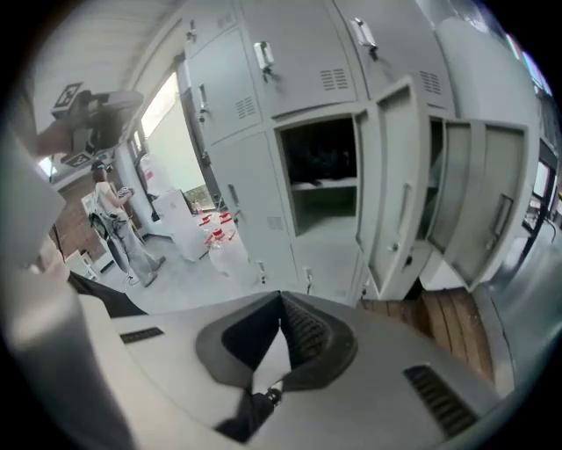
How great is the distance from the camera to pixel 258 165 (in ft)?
1.479

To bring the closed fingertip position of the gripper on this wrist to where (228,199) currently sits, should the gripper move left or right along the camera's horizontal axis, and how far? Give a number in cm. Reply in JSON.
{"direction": "left", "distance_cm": 24.3}

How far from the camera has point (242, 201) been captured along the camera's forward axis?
0.563m

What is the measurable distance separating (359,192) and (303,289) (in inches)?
25.42

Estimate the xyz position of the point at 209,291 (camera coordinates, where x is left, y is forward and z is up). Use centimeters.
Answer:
(65.3, 102.6, -59.6)

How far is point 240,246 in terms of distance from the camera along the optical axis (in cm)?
83.4

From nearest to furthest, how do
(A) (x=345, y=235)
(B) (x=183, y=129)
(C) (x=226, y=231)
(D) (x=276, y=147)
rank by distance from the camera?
(D) (x=276, y=147) < (A) (x=345, y=235) < (C) (x=226, y=231) < (B) (x=183, y=129)

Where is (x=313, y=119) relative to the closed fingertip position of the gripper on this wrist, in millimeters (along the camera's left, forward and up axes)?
(-99, 216, 359)

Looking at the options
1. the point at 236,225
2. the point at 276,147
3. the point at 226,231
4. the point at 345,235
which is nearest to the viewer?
the point at 276,147

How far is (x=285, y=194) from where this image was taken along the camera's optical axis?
0.479 metres

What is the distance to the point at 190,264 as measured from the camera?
4.577ft

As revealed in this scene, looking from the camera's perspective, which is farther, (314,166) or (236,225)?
(236,225)

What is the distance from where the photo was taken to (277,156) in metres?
0.412

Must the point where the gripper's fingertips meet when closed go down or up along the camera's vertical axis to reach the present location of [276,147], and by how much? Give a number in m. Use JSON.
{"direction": "up", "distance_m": 0.306}

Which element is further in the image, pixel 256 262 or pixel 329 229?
pixel 256 262

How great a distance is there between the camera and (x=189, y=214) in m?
1.312

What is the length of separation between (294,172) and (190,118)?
1665 millimetres

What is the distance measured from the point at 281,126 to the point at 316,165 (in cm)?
17.6

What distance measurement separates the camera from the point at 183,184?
1724mm

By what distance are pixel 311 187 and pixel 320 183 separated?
0.132ft

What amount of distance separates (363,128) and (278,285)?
891 millimetres

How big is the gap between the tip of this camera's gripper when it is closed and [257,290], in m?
0.978

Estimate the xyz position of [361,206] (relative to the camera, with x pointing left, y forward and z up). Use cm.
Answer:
(-26.4, 40.4, 6.0)

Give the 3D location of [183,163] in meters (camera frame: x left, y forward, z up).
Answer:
(1.390, 1.520, 0.872)

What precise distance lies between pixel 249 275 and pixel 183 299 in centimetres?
77.0

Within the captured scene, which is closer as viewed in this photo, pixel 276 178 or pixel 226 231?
pixel 276 178

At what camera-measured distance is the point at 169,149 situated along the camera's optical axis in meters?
1.479
